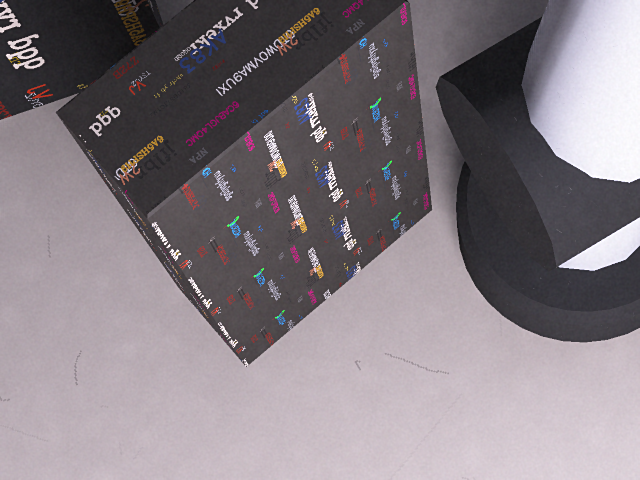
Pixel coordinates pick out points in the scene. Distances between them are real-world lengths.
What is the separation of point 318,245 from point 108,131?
5.27 inches

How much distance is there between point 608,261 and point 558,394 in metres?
0.060

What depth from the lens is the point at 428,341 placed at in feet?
2.016

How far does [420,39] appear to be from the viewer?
2.137 ft

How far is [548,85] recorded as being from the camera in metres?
0.430

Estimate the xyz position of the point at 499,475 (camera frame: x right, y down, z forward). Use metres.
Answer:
(0.067, 0.088, 0.597)

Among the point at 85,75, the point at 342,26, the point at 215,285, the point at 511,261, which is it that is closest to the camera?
the point at 342,26

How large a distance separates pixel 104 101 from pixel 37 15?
15.2cm

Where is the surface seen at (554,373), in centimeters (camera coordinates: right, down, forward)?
(8.9, 5.0, 60.6)

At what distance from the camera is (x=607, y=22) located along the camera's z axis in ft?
1.166

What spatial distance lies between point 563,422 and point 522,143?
0.542ft

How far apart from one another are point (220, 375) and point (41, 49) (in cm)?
14.3

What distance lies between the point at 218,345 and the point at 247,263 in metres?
0.104

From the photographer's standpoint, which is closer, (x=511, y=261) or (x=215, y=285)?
(x=215, y=285)

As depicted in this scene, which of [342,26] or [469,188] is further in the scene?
[469,188]

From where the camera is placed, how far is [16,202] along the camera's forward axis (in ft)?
2.127

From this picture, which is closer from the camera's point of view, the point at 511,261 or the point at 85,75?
the point at 511,261

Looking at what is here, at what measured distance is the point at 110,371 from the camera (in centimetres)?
62.4

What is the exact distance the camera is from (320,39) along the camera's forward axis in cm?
44.9

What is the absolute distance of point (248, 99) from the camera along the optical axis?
44.6 centimetres

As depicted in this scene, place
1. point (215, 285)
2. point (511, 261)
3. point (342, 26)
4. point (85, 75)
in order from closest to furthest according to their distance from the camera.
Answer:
point (342, 26) → point (215, 285) → point (511, 261) → point (85, 75)

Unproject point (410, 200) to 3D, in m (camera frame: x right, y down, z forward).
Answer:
(0.034, -0.015, 0.599)

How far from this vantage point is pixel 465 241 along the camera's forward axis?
591 millimetres
